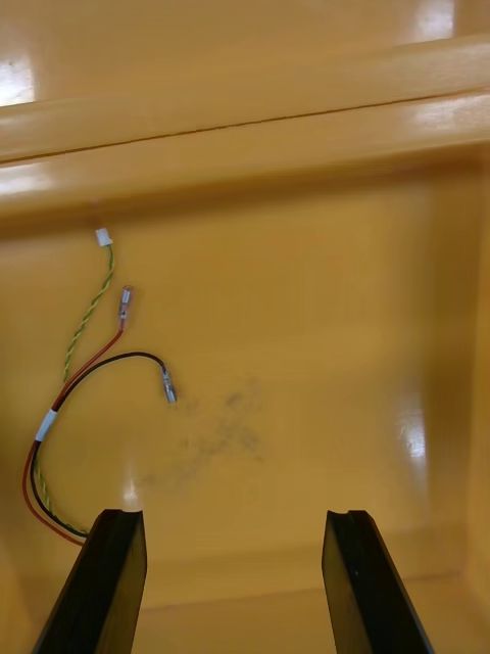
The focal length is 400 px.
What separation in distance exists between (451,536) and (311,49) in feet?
0.971

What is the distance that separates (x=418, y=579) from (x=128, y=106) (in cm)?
32.7

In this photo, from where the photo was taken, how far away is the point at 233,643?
0.845ft

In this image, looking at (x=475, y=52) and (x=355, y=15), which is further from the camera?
(x=355, y=15)

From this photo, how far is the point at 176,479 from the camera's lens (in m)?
0.243

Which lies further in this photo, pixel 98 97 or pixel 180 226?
pixel 180 226

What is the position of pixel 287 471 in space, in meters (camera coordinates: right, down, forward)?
(0.031, 0.087, 0.243)

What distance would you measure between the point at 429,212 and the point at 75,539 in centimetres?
28.2

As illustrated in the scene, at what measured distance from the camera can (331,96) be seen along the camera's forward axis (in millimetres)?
123

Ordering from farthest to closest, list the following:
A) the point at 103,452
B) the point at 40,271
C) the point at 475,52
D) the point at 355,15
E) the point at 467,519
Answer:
the point at 467,519 > the point at 103,452 > the point at 40,271 > the point at 355,15 > the point at 475,52

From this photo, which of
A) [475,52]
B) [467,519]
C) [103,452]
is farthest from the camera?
[467,519]

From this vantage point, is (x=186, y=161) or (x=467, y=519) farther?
(x=467, y=519)

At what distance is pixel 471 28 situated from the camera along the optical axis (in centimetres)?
17.3

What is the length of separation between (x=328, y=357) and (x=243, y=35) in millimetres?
157

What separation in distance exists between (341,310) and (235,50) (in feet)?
0.427

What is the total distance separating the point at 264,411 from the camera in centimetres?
23.0

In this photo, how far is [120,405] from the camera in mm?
226

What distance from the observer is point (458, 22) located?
173mm

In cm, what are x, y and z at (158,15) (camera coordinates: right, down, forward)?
(-3.3, -13.1, 16.8)

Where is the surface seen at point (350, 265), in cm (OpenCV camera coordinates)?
(5.8, -3.1, 20.5)

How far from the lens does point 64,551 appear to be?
258 mm

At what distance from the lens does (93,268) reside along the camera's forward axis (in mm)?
202

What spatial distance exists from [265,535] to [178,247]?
0.190 meters
